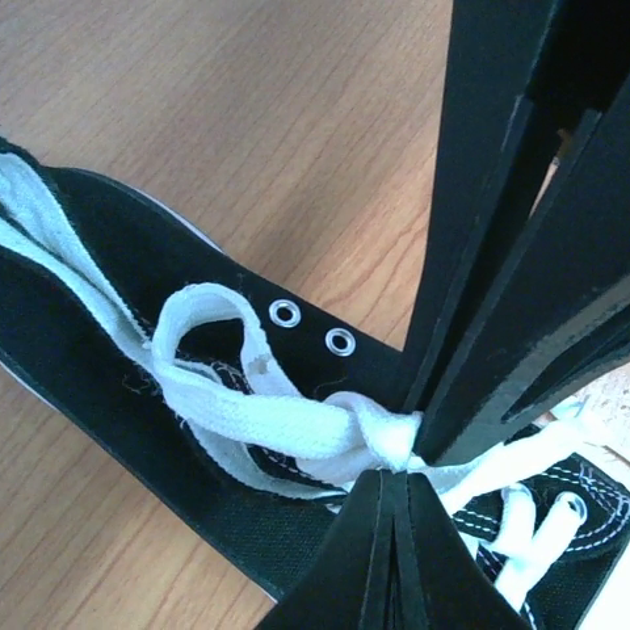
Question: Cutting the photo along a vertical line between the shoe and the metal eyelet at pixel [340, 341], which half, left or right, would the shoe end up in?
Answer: left

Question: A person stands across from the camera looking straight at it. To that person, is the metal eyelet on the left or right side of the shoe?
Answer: left

